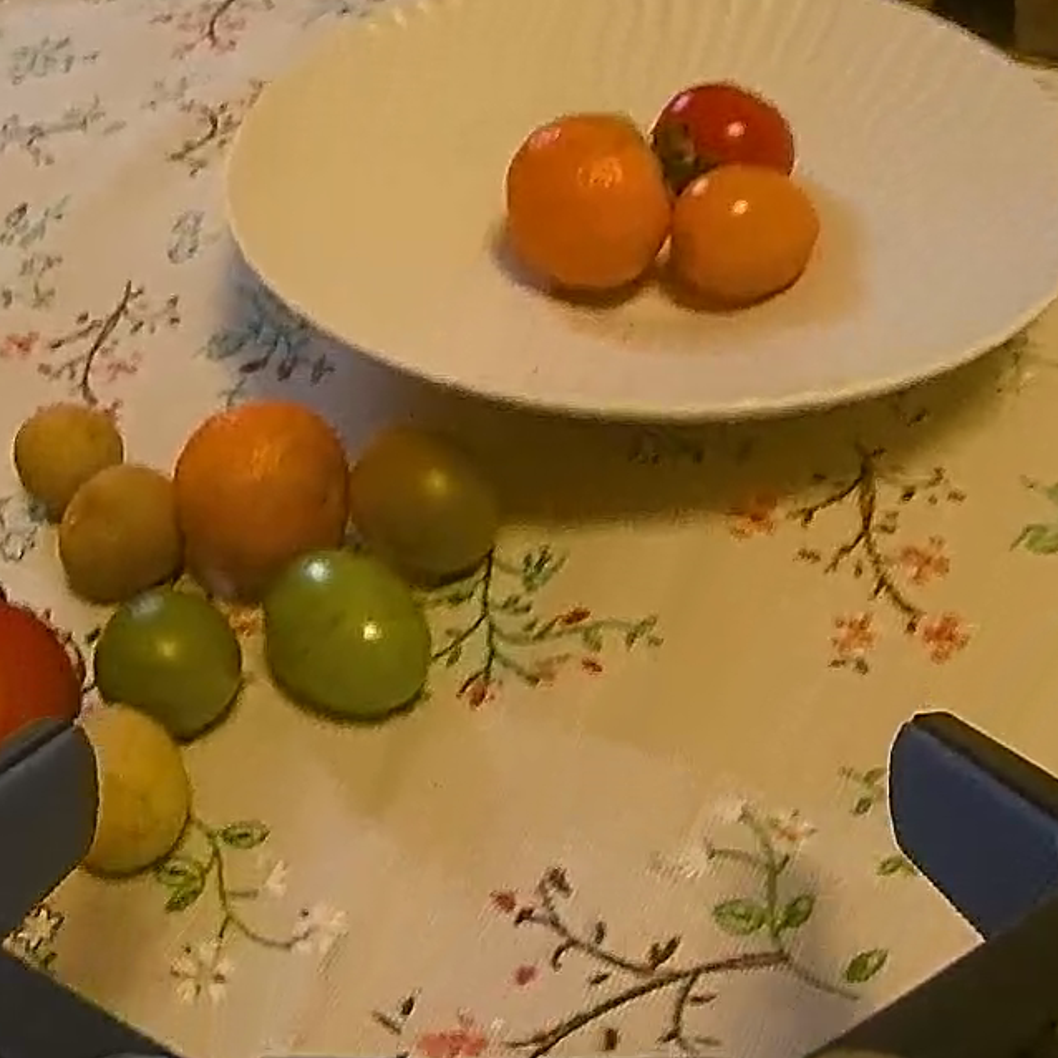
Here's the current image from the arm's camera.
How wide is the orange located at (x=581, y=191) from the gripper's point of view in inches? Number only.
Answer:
1.5
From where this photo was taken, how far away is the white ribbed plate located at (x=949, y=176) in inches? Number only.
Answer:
11.5
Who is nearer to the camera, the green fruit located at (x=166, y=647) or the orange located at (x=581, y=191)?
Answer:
green fruit
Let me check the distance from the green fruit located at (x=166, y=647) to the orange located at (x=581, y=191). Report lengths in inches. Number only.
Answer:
5.3
